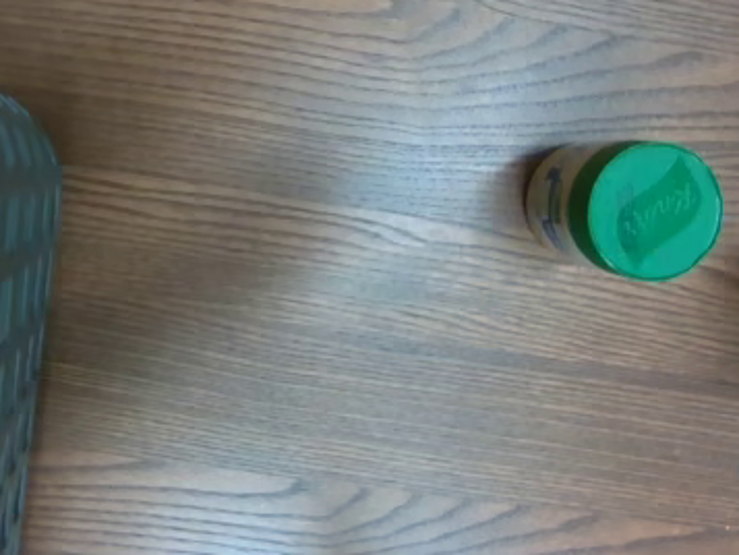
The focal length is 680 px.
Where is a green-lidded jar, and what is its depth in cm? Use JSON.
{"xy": [624, 199], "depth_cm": 30.8}
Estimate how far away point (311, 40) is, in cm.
37.9
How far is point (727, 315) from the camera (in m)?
0.40
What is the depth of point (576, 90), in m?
0.39
